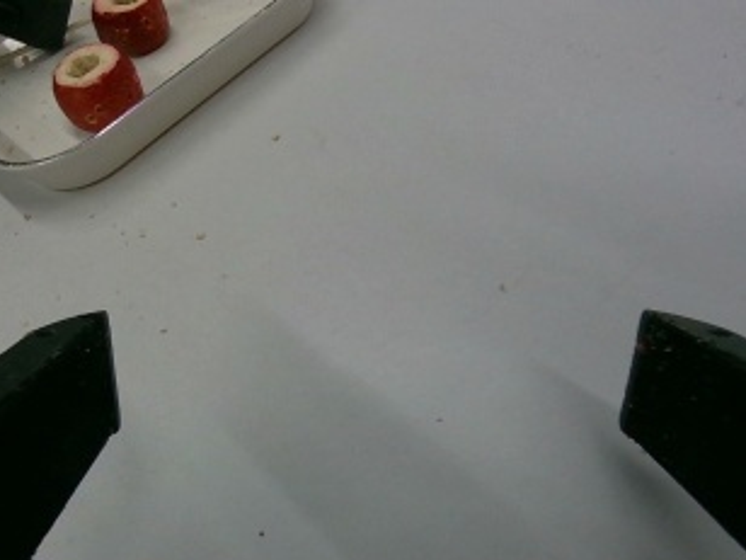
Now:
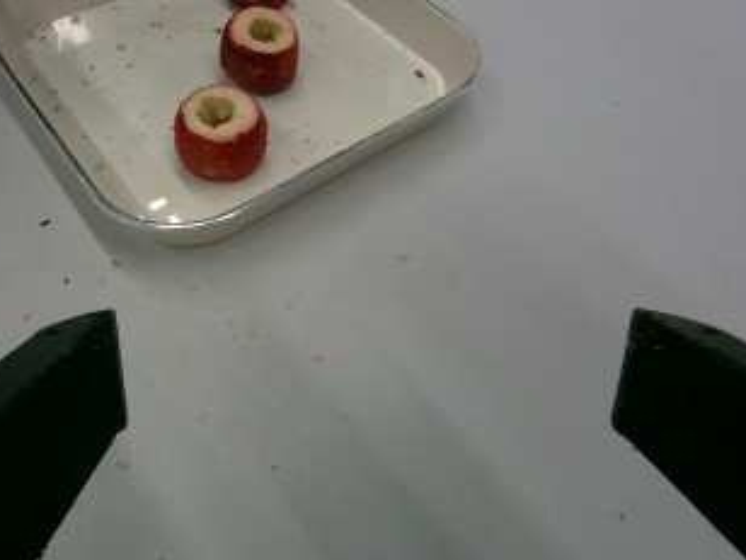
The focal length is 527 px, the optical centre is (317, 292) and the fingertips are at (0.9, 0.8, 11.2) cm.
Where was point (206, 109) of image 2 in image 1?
[75, 68]
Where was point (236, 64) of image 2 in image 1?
[107, 32]
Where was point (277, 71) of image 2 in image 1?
[143, 26]
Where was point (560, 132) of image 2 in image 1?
out of view
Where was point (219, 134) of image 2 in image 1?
[84, 80]
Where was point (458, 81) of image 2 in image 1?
out of view
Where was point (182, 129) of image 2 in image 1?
[56, 87]
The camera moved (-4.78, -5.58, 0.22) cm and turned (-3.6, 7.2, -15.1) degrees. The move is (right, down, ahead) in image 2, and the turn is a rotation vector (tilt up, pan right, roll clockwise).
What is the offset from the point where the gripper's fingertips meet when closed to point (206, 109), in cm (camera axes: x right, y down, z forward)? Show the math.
Same point in image 1: (75, 68)
Lens distortion: small
With the camera's turn undone = (75, 68) rotated by (3.6, -7.2, 15.1) degrees = (60, -58)
Disparity in y = -58 - 109 = -167 px
Pixels from centre = -58 - 292 = -350 px
Depth = (focal length * move down - pixels from centre * move ahead) / disparity = (527 * (-5.58) - (-350) * 0.22) / (-167) = (-2940.66 - (-77)) / (-167) = -2863.66 / (-167) = 17.1 cm
Right of the camera = (x - centre x) * depth / focal length = (206 - 317) * 17.1 / 527 = -3.6 cm
Down from the camera = (y - centre y) * depth / focal length = (109 - 292) * 17.1 / 527 = -5.9 cm
Offset = (right, down, depth) - fingertips = (-3.6, -5.9, 17.1) - (0.9, 0.8, 11.2) = (-4.5, -6.7, 5.9) cm
If I closed now, would that point be between the fingertips? no
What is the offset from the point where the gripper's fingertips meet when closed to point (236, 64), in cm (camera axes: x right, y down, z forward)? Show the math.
Same point in image 1: (107, 32)
Lens distortion: small
With the camera's turn undone = (107, 32) rotated by (3.6, -7.2, 15.1) degrees = (106, -86)
Disparity in y = -86 - 64 = -150 px
Pixels from centre = -86 - 292 = -378 px
Depth = (focal length * move down - pixels from centre * move ahead) / disparity = (527 * (-5.58) - (-378) * 0.22) / (-150) = (-2940.66 - (-83.16)) / (-150) = -2857.5 / (-150) = 19.1 cm
Right of the camera = (x - centre x) * depth / focal length = (236 - 317) * 19.1 / 527 = -2.9 cm
Down from the camera = (y - centre y) * depth / focal length = (64 - 292) * 19.1 / 527 = -8.3 cm
Offset = (right, down, depth) - fingertips = (-2.9, -8.3, 19.1) - (0.9, 0.8, 11.2) = (-3.8, -9.1, 7.9) cm
If I closed now, would that point be between the fingertips? no
